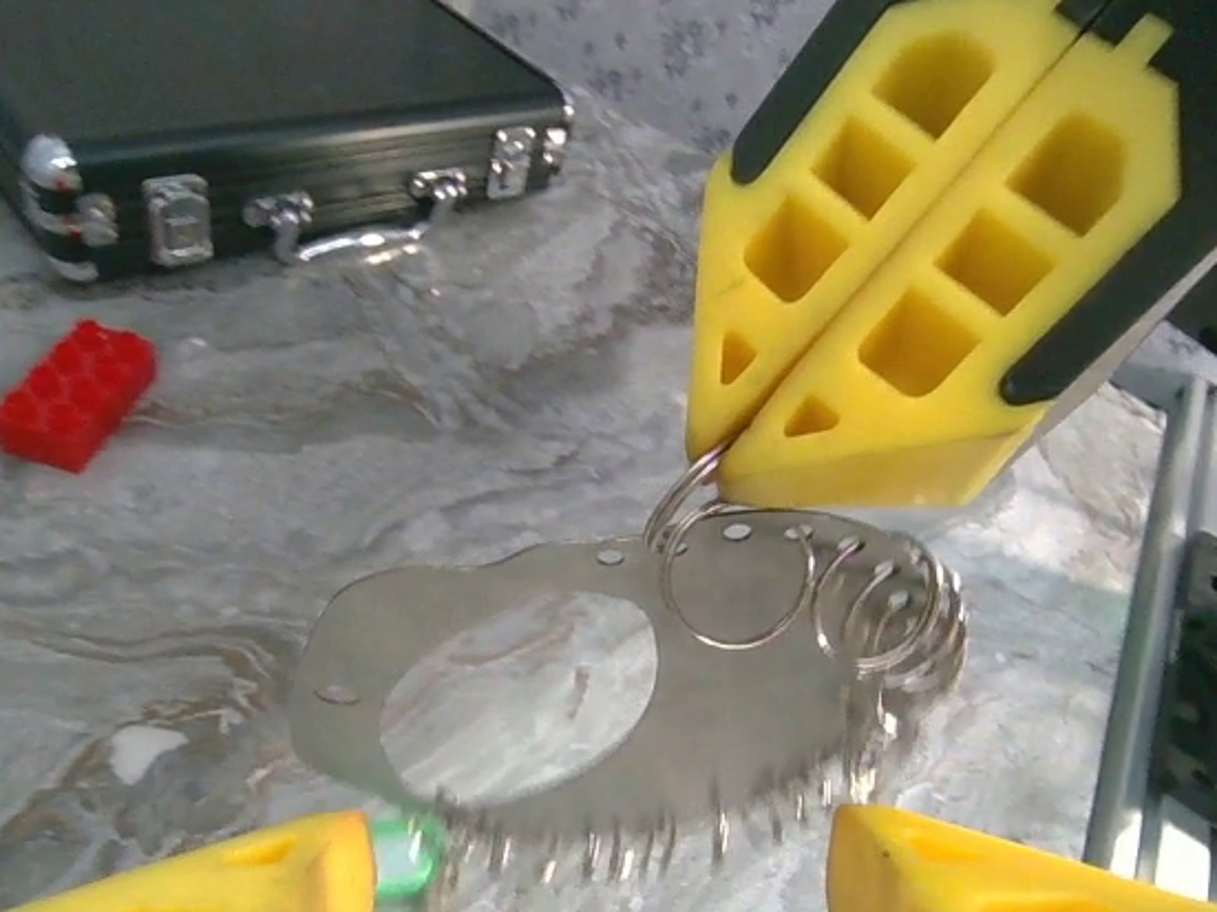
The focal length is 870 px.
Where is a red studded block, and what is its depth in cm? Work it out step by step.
Location: (76, 396)
Edge pixels: (21, 458), (130, 334)
Span in pixels = √((130 − 21)² + (458 − 334)²) = 165 px
Real span ≈ 6.6 cm
Depth = focal length × real span ÷ span in pixels = 870 × 6.6 ÷ 165 = 34.8 cm
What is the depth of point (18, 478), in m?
0.323
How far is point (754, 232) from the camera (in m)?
0.107
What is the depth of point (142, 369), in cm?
35.6
